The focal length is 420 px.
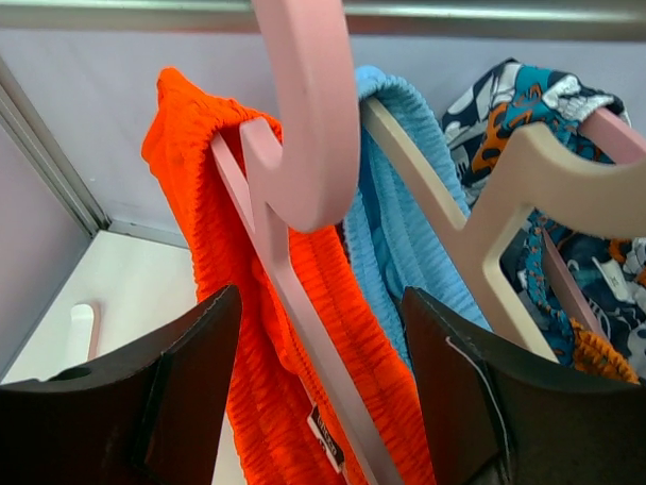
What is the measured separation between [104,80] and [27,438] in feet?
1.541

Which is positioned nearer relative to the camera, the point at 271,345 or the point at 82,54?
the point at 271,345

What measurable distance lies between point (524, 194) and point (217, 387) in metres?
0.103

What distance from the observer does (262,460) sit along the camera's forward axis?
0.204m

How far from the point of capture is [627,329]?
0.219 meters

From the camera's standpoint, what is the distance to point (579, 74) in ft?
1.025

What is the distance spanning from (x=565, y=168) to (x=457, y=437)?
0.068 metres

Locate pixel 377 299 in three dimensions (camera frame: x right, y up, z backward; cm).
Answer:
(2.7, -2.8, -20.7)

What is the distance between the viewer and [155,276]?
0.613 m

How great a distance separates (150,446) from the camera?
74mm

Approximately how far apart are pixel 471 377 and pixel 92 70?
47.8 centimetres

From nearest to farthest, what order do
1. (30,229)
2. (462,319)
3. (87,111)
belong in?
(462,319)
(87,111)
(30,229)

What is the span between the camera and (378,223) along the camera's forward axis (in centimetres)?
22.0

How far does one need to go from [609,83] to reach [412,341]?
11.97 inches

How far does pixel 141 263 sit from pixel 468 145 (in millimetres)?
505

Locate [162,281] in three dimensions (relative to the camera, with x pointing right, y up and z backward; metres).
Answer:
(-0.236, -0.057, -0.609)

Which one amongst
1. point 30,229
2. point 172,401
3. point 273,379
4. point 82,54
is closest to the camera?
point 172,401

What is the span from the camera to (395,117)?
188 millimetres

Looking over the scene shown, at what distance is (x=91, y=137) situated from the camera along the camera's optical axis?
51.5cm

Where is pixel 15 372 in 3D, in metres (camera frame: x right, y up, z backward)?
(-0.392, -0.166, -0.526)

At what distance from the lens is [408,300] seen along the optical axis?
15.0 centimetres

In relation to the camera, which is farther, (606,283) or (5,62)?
(5,62)

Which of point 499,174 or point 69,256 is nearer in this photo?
point 499,174
